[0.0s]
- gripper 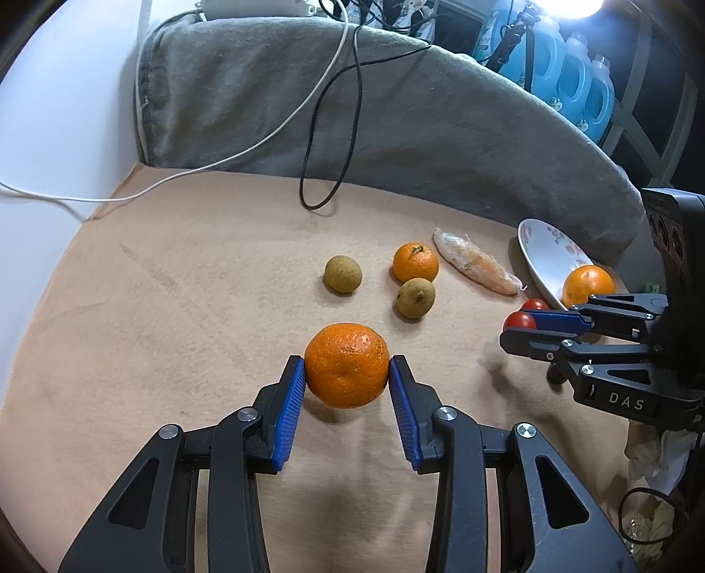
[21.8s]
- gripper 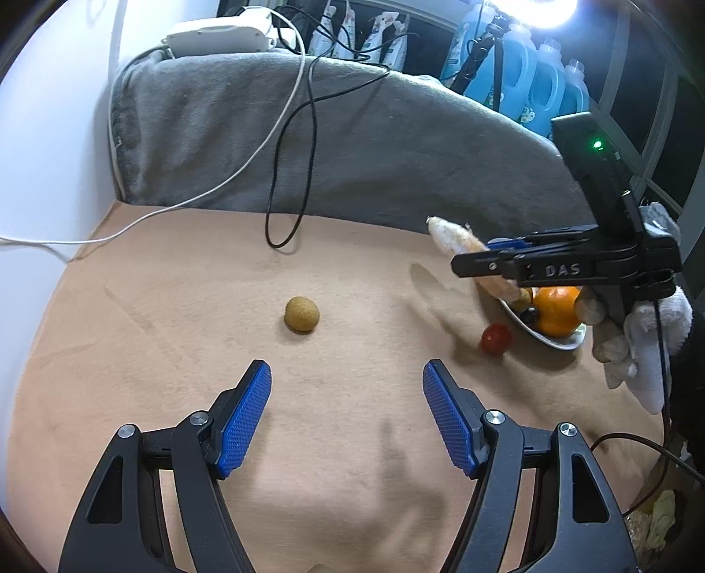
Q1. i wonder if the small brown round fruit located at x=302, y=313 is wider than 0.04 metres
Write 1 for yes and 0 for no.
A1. 0

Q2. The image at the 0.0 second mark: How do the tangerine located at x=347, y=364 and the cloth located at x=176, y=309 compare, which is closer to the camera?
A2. The tangerine.

